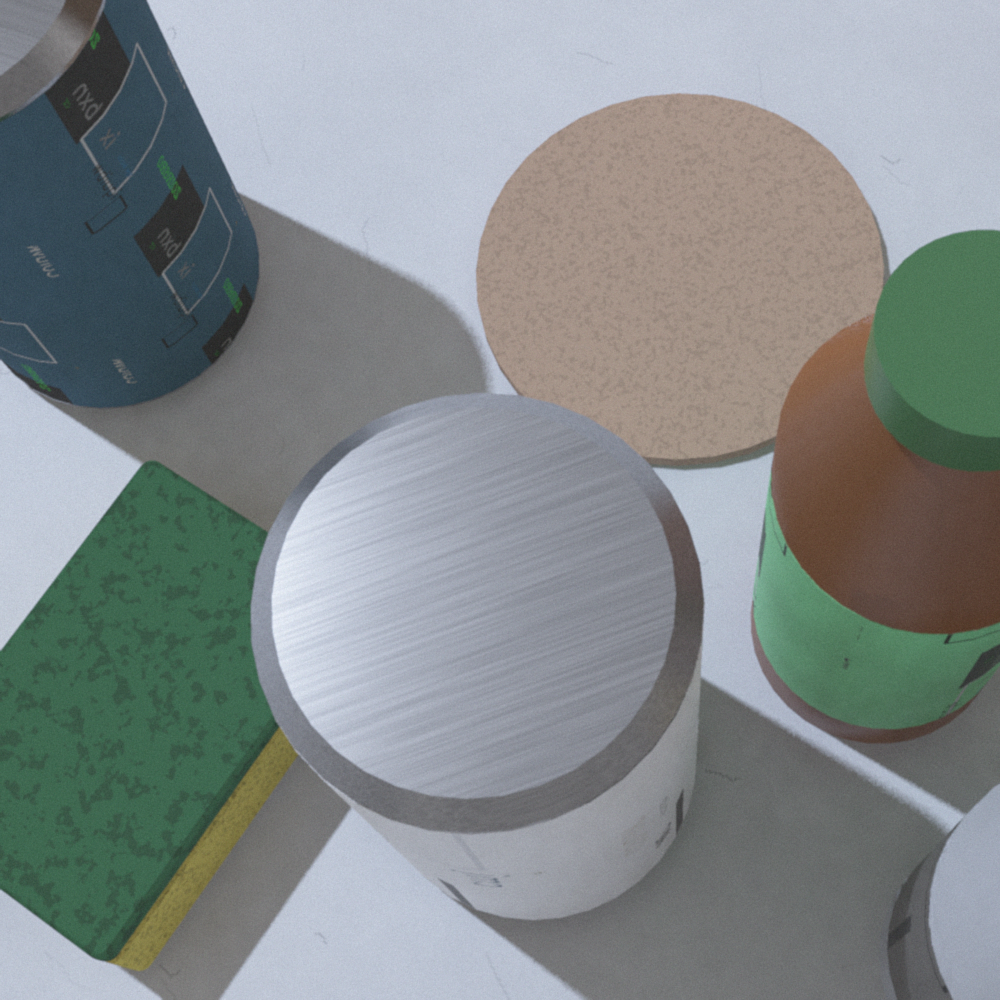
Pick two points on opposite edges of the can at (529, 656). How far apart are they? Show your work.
Real size ≈ 6.5 cm
Opposite edges: (252, 642), (700, 666)
Size in the image = √((700 − 252)² + (666 − 642)²) = 449 px
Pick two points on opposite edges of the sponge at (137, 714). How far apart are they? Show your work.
Real size ≈ 6.1 cm
Opposite edges: (16, 629), (263, 803)
Size in the image = √((263 − 16)² + (803 − 629)²) = 302 px
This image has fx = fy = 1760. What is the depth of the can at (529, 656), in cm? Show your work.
Distance = focal length × real size / size in the image = 1760 × 6.5 / 449 = 25.5 cm
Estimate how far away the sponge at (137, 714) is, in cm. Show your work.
Distance = focal length × real size / size in the image = 1760 × 6.1 / 302 = 35.5 cm
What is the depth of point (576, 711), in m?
0.244
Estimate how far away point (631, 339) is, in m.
0.390
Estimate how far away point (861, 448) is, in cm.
25.3
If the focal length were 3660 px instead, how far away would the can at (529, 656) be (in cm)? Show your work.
Distance = focal length × real size / size in the image = 3660 × 6.5 / 449 = 53.0 cm
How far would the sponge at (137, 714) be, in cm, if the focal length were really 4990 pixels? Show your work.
Distance = focal length × real size / size in the image = 4990 × 6.1 / 302 = 100.8 cm
